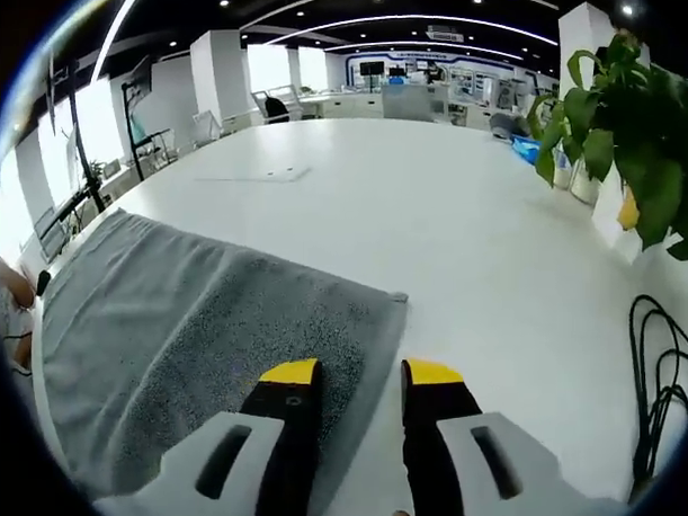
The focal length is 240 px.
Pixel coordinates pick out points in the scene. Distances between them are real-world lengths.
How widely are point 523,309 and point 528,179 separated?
0.31 m

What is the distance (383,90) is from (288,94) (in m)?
1.24

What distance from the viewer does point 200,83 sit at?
289.9 cm

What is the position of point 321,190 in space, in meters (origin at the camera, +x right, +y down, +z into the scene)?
(-0.029, -0.086, 0.296)

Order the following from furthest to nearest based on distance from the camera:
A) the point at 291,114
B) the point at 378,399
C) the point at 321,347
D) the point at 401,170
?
the point at 291,114
the point at 401,170
the point at 321,347
the point at 378,399

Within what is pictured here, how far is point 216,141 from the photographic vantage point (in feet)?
2.81

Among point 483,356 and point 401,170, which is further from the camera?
point 401,170

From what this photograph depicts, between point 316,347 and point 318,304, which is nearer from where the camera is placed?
point 316,347

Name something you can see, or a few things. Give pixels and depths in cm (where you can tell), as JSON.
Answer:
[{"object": "grey terry towel", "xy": [197, 330], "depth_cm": 14.5}, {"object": "leafy green potted plant", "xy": [624, 116]}, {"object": "round white table", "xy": [435, 206], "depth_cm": 24.6}]

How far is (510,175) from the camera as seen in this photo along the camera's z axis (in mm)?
318

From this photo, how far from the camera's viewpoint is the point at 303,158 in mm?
417

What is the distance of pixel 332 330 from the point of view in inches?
5.65

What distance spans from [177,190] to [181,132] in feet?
15.17

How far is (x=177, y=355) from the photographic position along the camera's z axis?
128 mm

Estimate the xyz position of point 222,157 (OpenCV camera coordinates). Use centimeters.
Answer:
(-33.9, -27.5, 55.2)

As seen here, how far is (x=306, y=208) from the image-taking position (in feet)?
0.86

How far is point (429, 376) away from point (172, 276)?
23.5 cm

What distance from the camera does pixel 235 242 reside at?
225 millimetres
